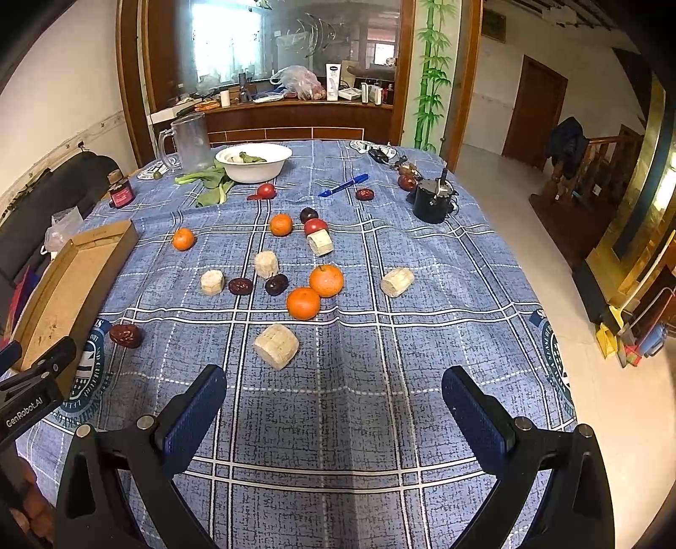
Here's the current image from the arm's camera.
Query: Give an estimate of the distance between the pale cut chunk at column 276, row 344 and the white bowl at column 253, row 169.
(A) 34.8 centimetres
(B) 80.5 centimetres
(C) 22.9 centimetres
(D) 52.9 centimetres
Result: (A)
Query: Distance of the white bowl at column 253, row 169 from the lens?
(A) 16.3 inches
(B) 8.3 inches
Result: (A)
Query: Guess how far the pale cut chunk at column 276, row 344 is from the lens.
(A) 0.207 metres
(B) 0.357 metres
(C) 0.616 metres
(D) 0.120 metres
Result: (A)
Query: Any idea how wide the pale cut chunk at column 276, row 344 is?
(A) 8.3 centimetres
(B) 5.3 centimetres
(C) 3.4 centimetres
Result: (C)
